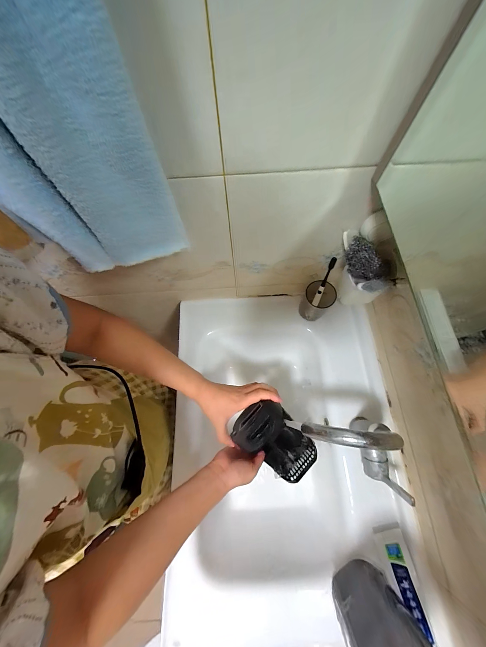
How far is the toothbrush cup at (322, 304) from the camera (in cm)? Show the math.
Opposite edges: (331, 284), (300, 315)
Real size ≈ 11.1 cm
Apparent size = √((331 − 300)² + (315 − 284)²) = 44 px
Focal length ≈ 220 px
Distance = focal length × real size / apparent size = 220 × 11.1 / 44 = 55.5 cm
